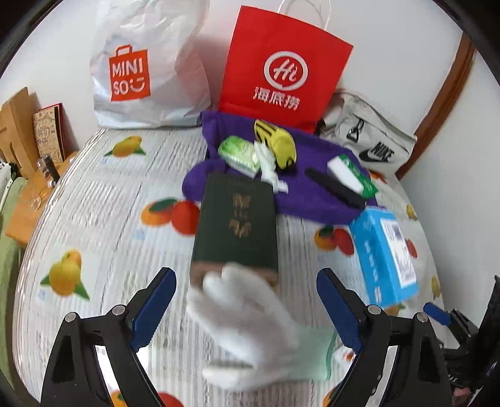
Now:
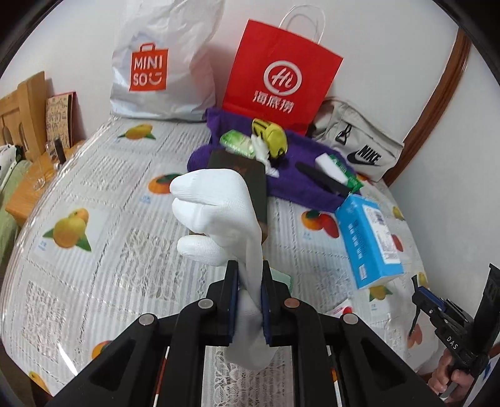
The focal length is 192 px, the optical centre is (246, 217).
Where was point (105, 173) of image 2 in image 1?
[93, 203]
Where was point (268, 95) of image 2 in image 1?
[270, 90]
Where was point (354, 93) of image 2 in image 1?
[363, 83]
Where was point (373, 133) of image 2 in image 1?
[386, 128]
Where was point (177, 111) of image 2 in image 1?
[167, 119]
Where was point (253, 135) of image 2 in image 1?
[256, 142]
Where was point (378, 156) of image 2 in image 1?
[391, 152]
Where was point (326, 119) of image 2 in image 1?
[336, 114]
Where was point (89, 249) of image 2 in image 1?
[88, 298]
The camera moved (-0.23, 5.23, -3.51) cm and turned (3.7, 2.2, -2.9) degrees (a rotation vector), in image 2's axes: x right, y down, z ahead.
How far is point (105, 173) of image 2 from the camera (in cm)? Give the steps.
In image 1: (93, 203)
Lens distortion: too large to triangulate
Depth ≈ 23.8 cm
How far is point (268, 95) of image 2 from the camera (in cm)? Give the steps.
In image 1: (270, 90)
Lens distortion: too large to triangulate
Depth ≈ 37.3 cm
